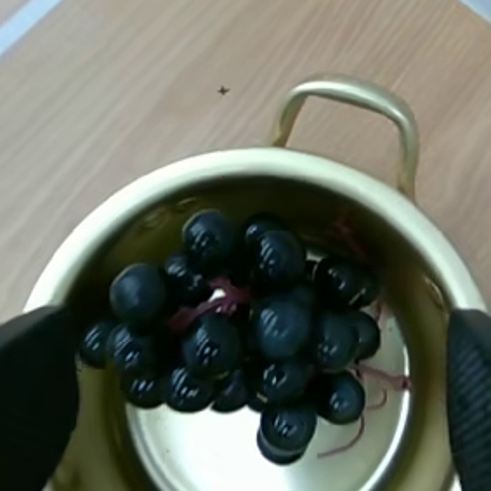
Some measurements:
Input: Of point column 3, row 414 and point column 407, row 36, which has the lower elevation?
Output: point column 407, row 36
